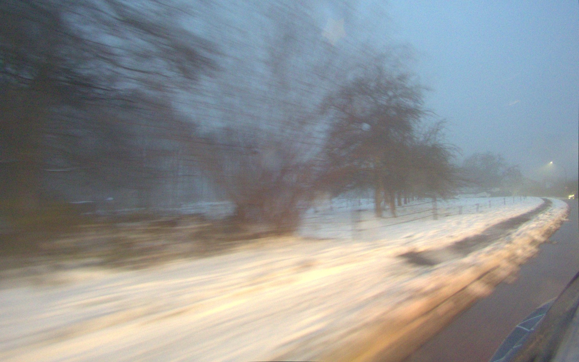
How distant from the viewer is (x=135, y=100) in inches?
135

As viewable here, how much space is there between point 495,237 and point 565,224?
5159 mm

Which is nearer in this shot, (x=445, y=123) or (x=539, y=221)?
(x=539, y=221)

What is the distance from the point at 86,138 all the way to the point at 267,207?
6289 millimetres

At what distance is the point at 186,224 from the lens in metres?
6.51

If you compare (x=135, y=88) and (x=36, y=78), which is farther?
(x=36, y=78)

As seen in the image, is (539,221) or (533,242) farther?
(539,221)

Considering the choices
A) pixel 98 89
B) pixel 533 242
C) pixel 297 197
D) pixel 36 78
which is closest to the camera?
pixel 98 89

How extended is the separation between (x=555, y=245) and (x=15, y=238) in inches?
423

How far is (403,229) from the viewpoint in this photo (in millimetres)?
8639

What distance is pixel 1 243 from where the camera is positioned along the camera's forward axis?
13.8 ft

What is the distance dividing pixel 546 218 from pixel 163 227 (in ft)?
42.8

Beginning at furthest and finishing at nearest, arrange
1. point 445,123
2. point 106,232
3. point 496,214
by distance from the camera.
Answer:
point 445,123 → point 496,214 → point 106,232

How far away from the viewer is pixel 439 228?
8.58m

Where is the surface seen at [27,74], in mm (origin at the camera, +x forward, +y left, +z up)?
(4218, 3632, 1393)

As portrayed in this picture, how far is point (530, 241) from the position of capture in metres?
7.15

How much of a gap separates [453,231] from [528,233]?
182 centimetres

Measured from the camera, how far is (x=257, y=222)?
6.45 meters

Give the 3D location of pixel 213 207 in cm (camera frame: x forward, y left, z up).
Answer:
(625, 151, -59)

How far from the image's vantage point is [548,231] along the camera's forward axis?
28.8 feet

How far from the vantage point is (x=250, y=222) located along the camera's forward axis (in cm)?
628

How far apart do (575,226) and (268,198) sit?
432 inches

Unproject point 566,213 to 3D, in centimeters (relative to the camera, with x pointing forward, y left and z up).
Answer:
(1352, -1268, -157)
